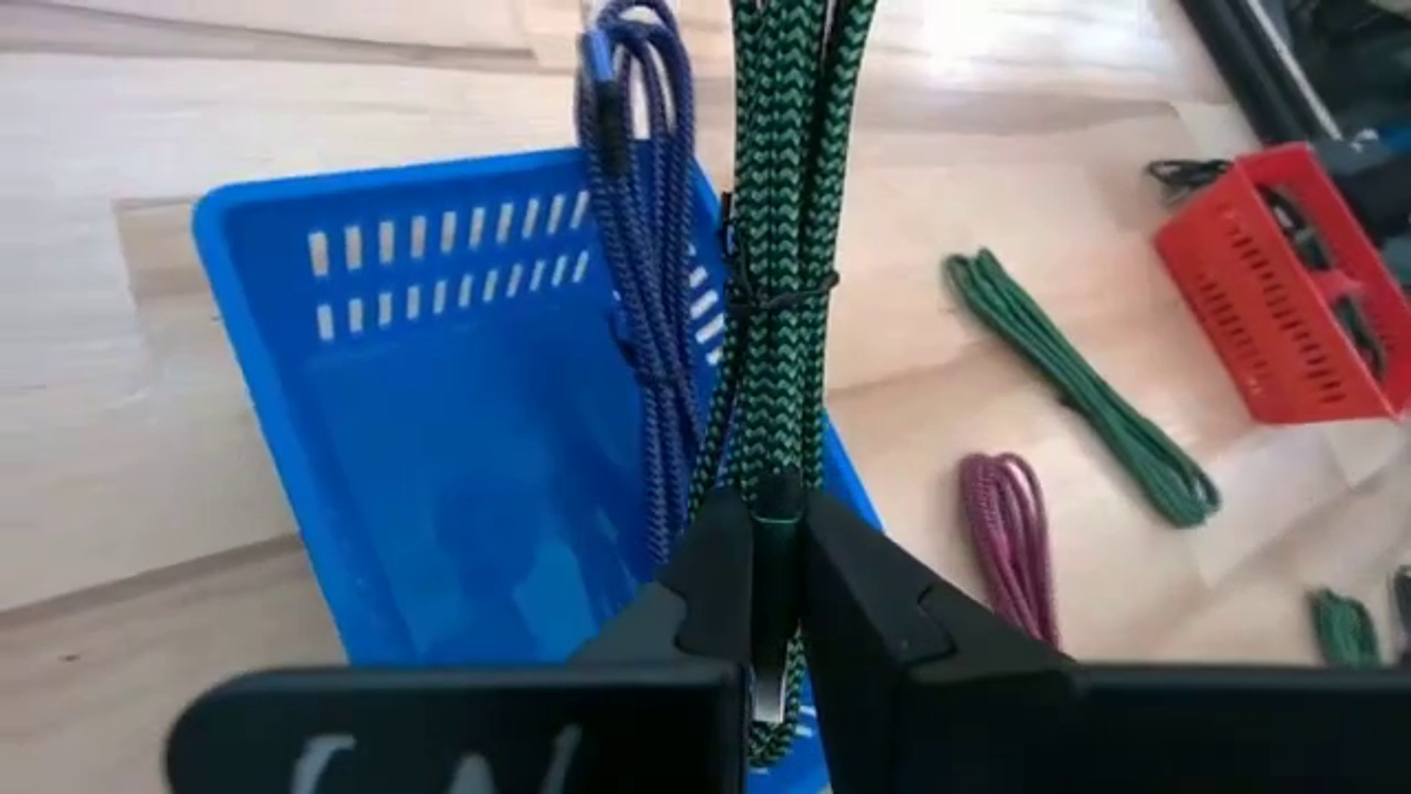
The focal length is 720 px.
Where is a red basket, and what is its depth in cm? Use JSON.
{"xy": [1257, 298], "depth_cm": 37.5}
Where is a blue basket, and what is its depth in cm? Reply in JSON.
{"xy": [413, 285], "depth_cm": 18.4}
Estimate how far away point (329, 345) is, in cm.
18.3
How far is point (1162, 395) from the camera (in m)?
0.379
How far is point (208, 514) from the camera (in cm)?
16.2
